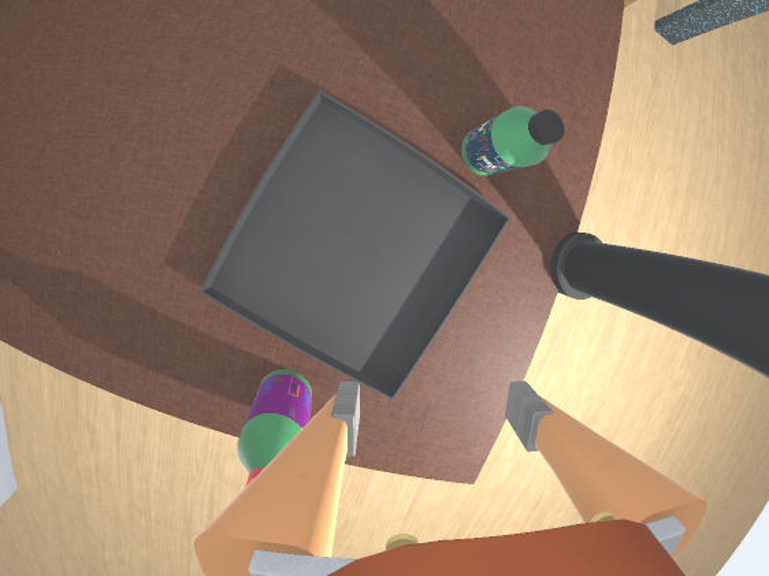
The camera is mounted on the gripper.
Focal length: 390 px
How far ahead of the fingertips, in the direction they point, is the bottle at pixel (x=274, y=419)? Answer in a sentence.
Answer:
The approach depth from the fingertips to the bottle at pixel (x=274, y=419) is about 183 mm.
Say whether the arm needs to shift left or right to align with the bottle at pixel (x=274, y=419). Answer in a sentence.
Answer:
To grasp the bottle at pixel (x=274, y=419), the jaws have to slide left.
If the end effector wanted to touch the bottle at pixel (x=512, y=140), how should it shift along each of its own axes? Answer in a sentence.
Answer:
The move that takes the tool tip to the bottle at pixel (x=512, y=140), in its own frame, is 99 mm to the right, 147 mm up and 209 mm forward.
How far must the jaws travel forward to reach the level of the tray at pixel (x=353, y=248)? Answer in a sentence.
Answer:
For the fingertips to be even with the tray, the arm must advance 311 mm.
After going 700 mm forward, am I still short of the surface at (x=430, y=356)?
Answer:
no
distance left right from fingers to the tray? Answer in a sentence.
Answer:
Measured left/right from the fingertips, the tray sits 52 mm to the left.
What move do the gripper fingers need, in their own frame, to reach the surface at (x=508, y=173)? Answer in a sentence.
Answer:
Seen from the gripper's frame, the fingertips reach the surface at (x=508, y=173) by moving 137 mm to the right, 135 mm up and 335 mm forward.
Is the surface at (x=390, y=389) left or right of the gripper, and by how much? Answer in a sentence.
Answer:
For the fingers to line up with the surface at (x=390, y=389), the hand should shift 9 mm to the left.
